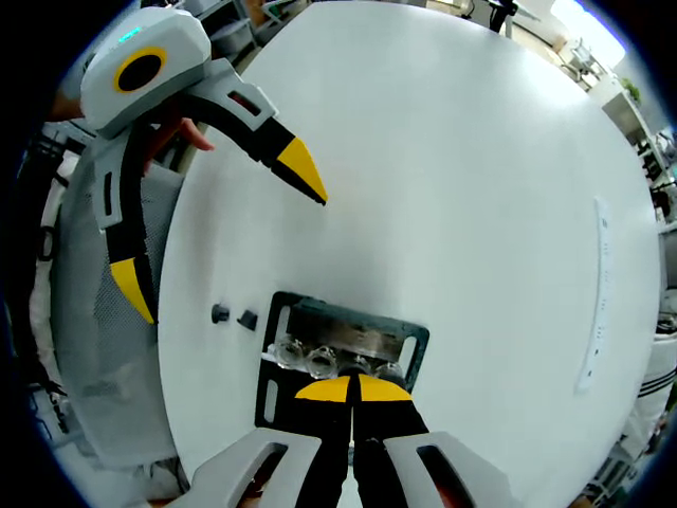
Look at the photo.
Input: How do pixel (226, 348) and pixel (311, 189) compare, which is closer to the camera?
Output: pixel (311, 189)
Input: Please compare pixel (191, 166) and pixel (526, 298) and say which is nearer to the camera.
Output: pixel (526, 298)
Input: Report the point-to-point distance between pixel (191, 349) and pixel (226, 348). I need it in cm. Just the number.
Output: 5.4
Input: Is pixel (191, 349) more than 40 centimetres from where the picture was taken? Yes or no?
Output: no
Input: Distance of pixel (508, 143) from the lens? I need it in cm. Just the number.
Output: 18.7
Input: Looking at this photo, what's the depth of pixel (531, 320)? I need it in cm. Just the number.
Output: 17.3
